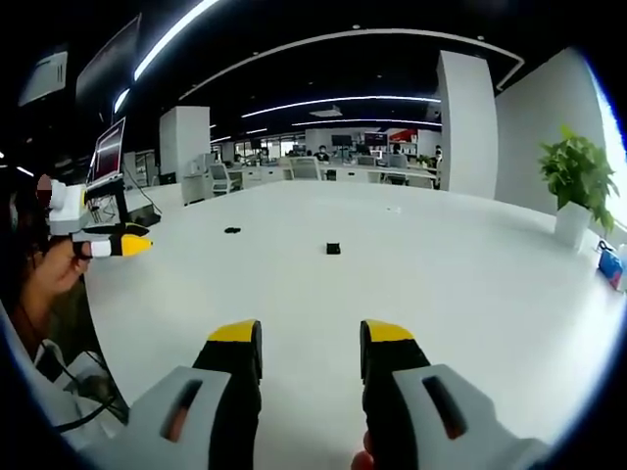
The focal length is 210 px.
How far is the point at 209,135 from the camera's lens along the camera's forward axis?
421.9cm

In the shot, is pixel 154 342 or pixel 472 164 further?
pixel 472 164

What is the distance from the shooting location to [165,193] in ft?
5.674

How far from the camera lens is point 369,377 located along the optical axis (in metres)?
0.067

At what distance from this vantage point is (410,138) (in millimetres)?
4475

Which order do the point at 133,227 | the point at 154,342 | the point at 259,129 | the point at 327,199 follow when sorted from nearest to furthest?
the point at 154,342 → the point at 133,227 → the point at 327,199 → the point at 259,129

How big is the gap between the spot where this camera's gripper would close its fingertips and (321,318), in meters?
0.054

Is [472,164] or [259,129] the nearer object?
[472,164]

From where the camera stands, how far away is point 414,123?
14.017ft

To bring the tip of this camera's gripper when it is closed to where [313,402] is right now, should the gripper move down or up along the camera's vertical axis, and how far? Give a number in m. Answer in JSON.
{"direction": "down", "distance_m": 0.050}

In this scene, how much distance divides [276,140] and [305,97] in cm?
144.2

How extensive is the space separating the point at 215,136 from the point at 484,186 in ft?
20.625

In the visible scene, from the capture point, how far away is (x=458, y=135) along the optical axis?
184.6cm

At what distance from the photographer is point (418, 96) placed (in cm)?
322.9

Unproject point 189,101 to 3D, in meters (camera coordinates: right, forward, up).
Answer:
(-2.945, 3.555, 3.216)

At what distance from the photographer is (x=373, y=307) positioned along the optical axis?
0.188 meters

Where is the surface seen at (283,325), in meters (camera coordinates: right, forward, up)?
(-0.025, 0.169, -0.079)

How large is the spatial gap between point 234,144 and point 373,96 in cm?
384.6

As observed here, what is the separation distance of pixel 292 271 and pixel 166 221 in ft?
1.595

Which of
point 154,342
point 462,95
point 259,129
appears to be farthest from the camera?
point 259,129

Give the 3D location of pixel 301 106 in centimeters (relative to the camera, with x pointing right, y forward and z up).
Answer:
(-28.7, 463.8, 334.9)

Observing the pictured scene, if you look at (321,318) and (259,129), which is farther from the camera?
(259,129)

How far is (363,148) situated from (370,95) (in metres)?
1.340

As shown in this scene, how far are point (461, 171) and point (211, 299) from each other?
278.4 centimetres

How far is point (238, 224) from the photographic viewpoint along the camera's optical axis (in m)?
0.449

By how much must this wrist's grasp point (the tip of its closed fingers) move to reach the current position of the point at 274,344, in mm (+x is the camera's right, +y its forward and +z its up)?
(-41, 21, -32)

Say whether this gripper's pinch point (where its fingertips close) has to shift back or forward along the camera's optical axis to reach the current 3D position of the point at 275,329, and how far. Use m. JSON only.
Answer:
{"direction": "forward", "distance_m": 0.037}
